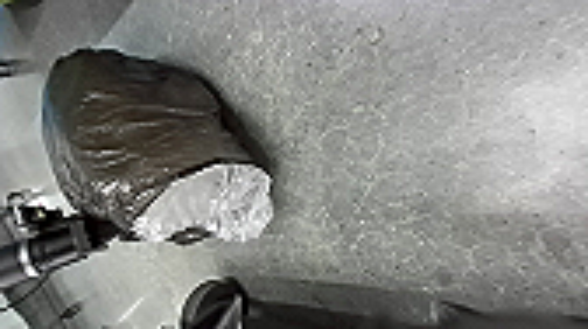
Can you estimate how wide the trash bag actually is? No need to be exact.
Maybe 25 cm.
Depth estimate for the trash bag, please. No need to be exact.
I'd say 38 cm.
